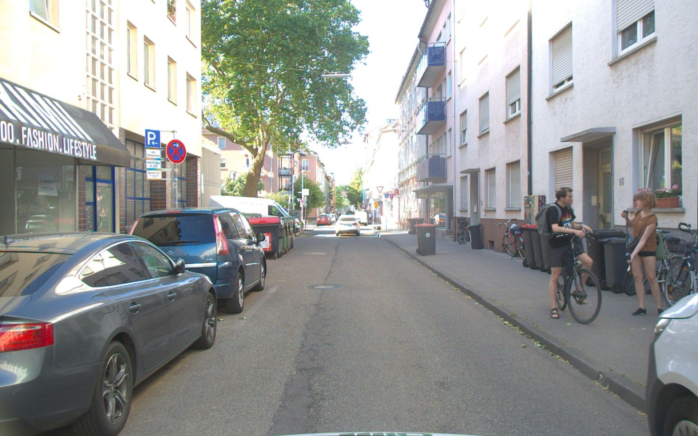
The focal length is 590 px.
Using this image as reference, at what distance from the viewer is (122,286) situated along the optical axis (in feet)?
14.8

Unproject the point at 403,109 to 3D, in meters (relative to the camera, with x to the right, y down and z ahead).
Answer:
(4.48, -9.20, 54.20)

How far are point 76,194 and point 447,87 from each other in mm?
21104

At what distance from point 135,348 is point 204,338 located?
7.41 feet

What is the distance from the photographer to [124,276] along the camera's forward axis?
4.81 metres

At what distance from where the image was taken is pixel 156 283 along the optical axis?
17.2ft

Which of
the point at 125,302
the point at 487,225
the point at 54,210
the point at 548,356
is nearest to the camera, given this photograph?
the point at 125,302

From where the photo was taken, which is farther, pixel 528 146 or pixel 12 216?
pixel 528 146

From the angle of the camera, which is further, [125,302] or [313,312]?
[313,312]

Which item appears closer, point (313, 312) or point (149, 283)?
point (149, 283)

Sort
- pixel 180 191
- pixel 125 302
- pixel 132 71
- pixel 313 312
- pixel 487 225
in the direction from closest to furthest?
pixel 125 302 → pixel 313 312 → pixel 132 71 → pixel 487 225 → pixel 180 191

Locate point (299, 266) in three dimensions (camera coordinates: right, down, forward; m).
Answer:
(-1.62, 1.46, 17.35)

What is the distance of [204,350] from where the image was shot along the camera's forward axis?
6.75m

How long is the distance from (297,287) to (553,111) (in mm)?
7858

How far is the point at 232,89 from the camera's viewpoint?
3830 centimetres

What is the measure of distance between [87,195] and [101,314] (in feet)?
36.8

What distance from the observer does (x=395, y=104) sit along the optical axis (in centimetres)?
5951

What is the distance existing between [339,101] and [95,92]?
35488mm

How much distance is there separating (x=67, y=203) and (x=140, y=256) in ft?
31.9

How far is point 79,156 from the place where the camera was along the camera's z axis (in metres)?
11.1

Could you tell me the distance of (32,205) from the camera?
13.7 meters

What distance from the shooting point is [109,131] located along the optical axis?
44.4 ft

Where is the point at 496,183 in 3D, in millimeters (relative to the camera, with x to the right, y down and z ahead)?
(5023, -1040, 20844)
